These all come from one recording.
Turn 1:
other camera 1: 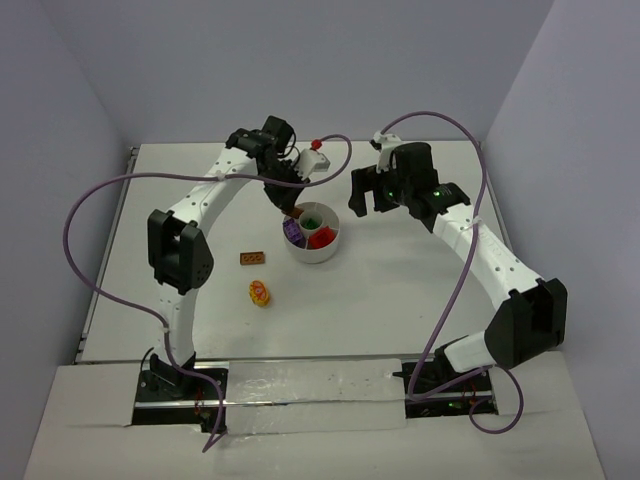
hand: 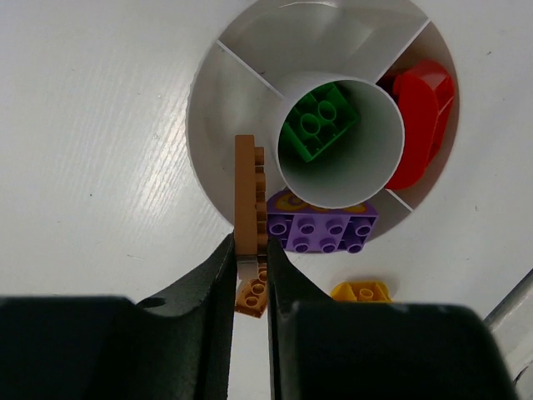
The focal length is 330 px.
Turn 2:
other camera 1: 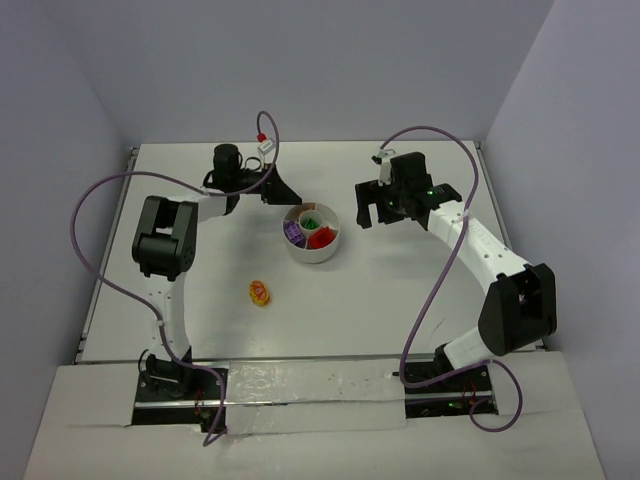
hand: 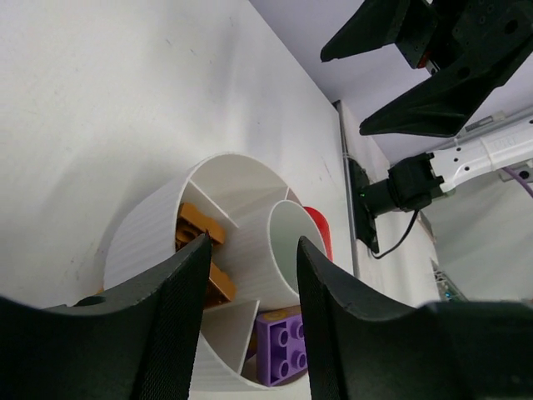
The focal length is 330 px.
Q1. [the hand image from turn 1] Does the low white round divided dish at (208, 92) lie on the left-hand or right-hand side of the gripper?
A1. left

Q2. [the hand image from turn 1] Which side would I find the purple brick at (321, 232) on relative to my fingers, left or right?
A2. right

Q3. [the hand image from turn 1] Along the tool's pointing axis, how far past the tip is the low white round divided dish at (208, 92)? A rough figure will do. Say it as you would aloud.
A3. seven centimetres

